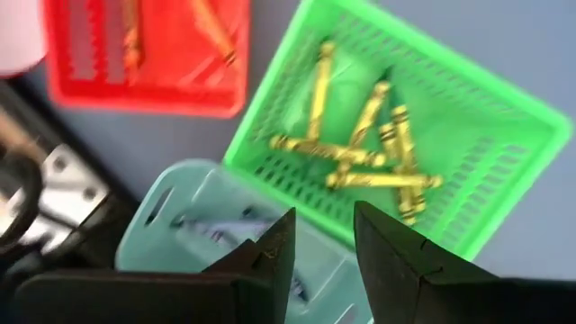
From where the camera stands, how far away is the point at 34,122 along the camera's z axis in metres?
0.21

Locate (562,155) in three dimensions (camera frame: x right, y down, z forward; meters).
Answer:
(0.193, -0.007, 0.205)

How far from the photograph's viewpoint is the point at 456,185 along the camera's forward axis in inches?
7.76

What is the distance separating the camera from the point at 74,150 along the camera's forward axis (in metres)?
0.22

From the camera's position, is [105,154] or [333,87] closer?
[333,87]

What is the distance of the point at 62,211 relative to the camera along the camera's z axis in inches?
8.54

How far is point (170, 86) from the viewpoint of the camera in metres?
0.21

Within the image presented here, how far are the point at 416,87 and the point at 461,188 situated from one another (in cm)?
7.4

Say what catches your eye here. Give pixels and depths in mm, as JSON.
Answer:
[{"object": "red tray", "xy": [154, 62], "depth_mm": 213}, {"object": "green tray", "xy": [504, 143], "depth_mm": 176}, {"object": "teal tray", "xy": [180, 211], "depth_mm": 229}]

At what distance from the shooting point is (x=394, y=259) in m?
0.07

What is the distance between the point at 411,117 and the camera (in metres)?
0.21

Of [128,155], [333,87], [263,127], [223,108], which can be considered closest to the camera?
[223,108]

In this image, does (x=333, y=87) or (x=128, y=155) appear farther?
(x=128, y=155)

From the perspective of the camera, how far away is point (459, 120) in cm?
20.2

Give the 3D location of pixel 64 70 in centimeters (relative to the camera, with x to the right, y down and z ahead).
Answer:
(-13.3, -5.5, 16.9)

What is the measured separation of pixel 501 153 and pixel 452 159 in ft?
0.12

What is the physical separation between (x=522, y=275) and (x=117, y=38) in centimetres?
35.1

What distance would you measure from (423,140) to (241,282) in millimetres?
205
